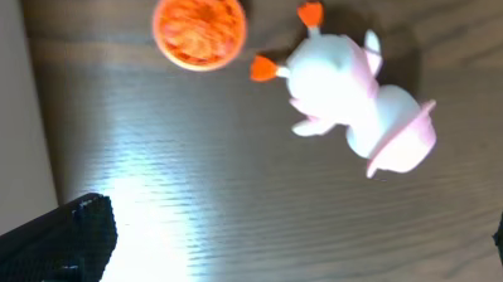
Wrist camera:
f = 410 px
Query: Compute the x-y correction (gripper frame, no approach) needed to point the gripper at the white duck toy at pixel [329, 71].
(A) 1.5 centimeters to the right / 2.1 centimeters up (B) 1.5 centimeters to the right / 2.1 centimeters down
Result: (B) 1.5 centimeters to the right / 2.1 centimeters down
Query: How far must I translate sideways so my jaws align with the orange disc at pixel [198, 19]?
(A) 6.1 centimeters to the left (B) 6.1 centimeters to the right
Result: (A) 6.1 centimeters to the left
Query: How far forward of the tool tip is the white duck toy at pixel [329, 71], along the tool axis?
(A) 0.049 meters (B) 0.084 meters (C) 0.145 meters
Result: (C) 0.145 meters
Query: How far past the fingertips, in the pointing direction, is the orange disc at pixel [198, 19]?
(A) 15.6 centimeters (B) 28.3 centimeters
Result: (A) 15.6 centimeters
